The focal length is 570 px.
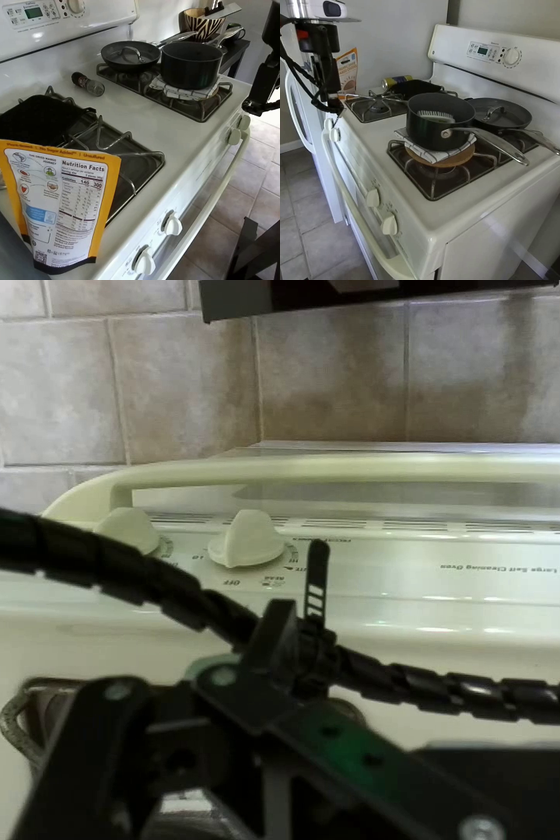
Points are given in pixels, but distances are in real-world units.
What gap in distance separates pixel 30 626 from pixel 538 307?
0.796 meters

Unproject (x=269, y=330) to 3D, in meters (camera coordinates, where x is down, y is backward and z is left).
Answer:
(-0.361, -0.904, 0.015)

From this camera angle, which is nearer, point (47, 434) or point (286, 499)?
point (286, 499)

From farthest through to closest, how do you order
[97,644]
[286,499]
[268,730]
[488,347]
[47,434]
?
[47,434], [488,347], [286,499], [97,644], [268,730]

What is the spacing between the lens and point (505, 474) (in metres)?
0.408

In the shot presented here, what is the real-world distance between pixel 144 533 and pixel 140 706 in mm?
334

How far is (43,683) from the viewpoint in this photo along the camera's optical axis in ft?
1.220

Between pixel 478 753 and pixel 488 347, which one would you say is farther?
pixel 488 347

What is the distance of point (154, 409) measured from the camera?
0.989m

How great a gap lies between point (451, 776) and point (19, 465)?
1.130 metres

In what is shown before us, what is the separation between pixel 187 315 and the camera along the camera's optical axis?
93.1cm

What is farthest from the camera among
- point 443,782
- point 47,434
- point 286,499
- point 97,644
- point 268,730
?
point 47,434

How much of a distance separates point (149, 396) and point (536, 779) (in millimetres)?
984

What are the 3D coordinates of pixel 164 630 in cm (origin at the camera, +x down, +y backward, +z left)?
(4.2, -34.6, 6.7)

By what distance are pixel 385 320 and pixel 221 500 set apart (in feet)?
1.636

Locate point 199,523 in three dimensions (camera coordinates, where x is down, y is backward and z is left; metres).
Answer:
(-0.031, -0.494, 0.067)

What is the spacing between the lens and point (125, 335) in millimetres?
966

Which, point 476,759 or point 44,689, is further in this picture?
point 44,689

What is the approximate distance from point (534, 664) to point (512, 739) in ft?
0.168

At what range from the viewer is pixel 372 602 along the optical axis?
1.141ft

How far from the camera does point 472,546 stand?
41.4cm

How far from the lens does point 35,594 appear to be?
0.372 meters

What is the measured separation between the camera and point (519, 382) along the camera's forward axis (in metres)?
0.831
